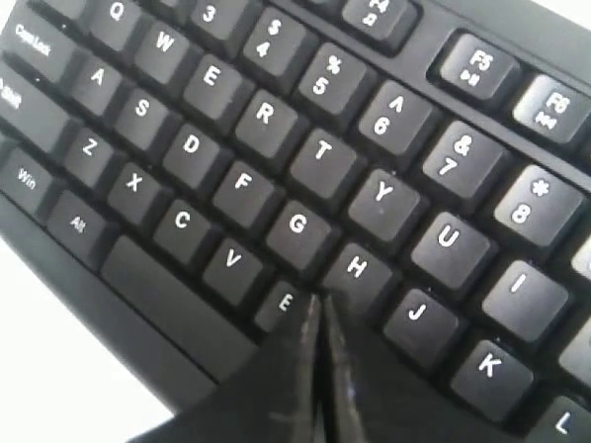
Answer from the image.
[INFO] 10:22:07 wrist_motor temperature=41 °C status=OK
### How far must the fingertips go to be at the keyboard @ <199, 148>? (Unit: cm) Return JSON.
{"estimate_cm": 6.5}

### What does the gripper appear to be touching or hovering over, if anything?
The keys of a black keyboard.

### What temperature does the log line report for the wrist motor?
41 °C

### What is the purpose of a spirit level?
A spirit level is used to check whether a surface is horizontal or vertical.

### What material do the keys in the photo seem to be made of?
Plastic.

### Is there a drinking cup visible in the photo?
No, there is not.

